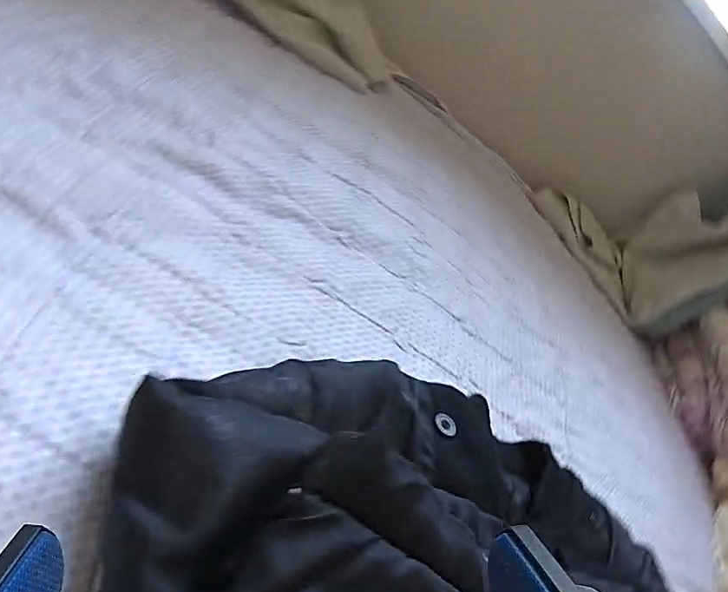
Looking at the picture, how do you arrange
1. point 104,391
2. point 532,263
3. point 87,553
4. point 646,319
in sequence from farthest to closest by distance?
1. point 646,319
2. point 532,263
3. point 104,391
4. point 87,553

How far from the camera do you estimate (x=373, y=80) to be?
0.736 meters

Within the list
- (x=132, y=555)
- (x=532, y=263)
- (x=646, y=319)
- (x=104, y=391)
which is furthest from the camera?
(x=646, y=319)

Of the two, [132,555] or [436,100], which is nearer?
[132,555]

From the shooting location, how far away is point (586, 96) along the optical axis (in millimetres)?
874

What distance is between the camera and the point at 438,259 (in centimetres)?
51.3

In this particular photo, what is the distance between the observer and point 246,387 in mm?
211

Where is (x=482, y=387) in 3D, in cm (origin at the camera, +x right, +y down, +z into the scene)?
(9.9, 7.3, 43.3)

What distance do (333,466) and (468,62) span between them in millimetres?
859

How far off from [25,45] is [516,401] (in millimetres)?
510

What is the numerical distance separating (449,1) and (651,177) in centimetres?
50.5

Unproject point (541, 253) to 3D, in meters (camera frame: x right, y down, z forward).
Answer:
(0.267, -0.069, 0.773)

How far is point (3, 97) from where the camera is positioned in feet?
0.926

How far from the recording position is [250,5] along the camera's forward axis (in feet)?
2.015

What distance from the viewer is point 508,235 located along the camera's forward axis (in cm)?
70.9

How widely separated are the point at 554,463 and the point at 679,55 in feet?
2.723

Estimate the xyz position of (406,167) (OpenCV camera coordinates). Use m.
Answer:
(0.052, -0.150, 0.611)

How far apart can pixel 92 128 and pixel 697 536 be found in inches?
32.45

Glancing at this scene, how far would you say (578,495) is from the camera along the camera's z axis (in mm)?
392

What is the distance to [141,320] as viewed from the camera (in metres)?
0.247

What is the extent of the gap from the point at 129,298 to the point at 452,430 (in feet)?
0.616

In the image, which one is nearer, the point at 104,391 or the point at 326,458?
the point at 326,458
